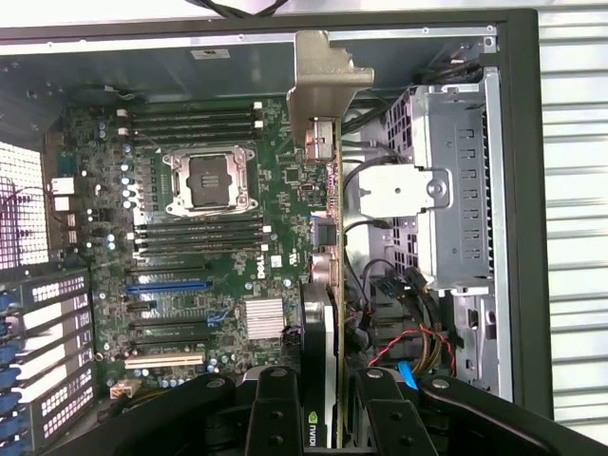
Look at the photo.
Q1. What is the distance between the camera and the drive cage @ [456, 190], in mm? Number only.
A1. 352

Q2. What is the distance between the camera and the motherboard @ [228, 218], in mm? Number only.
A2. 422

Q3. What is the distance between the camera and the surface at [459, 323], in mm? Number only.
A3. 358

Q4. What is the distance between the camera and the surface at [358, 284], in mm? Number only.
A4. 417

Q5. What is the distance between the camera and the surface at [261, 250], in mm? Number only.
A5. 425

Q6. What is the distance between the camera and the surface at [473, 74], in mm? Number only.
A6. 307

